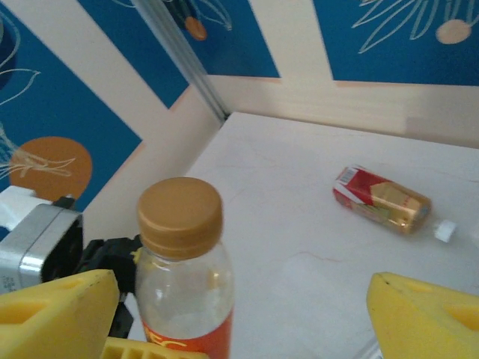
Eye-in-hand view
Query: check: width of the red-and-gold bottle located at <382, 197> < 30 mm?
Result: no
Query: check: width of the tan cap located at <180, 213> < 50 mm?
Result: yes
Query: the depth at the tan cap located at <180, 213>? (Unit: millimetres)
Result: approximately 131 mm
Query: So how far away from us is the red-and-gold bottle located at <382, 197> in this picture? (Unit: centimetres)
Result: approximately 45.5 cm
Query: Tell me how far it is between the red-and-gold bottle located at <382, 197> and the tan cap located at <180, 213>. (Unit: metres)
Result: approximately 0.409 m
